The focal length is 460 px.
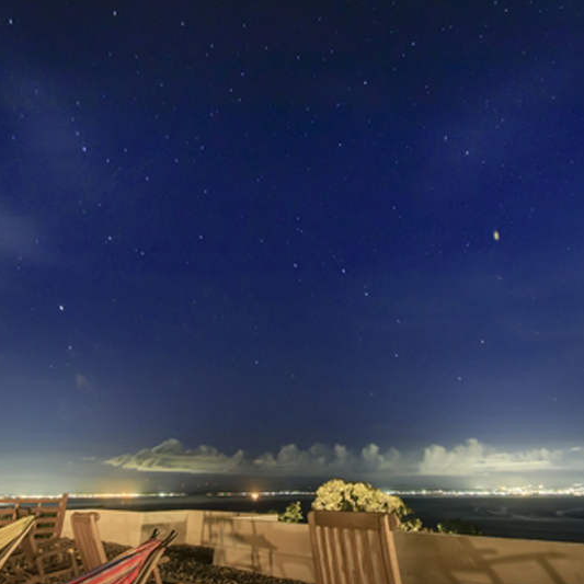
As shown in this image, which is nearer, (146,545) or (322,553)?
(322,553)

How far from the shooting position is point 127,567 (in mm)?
3273

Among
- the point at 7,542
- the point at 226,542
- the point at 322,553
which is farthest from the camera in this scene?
the point at 226,542

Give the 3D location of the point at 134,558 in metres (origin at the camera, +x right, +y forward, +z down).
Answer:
(-1.15, 3.35, 1.95)

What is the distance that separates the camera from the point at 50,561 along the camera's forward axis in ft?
24.7

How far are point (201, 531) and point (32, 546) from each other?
4.00 metres

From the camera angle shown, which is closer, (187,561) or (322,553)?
(322,553)

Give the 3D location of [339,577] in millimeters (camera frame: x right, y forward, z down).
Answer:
(238, 2464, 1509)

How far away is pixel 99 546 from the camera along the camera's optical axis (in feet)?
15.3

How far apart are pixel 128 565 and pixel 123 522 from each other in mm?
8426

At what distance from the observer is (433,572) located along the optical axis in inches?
209

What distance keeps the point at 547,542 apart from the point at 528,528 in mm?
92647

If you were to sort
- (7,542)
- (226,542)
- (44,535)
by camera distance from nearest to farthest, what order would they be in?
(7,542) → (226,542) → (44,535)

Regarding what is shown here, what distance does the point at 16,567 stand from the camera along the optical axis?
20.5ft

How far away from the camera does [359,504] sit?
7175mm

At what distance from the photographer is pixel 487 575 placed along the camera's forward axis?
4957 mm

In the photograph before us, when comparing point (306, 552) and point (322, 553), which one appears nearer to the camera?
point (322, 553)

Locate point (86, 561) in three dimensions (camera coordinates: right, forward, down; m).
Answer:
(-2.16, 4.80, 2.83)

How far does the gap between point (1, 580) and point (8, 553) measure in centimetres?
152

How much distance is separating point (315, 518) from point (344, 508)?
5.29 metres

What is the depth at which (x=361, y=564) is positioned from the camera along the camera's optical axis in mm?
2389

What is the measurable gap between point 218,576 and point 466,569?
364 cm

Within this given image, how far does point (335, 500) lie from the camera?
734cm
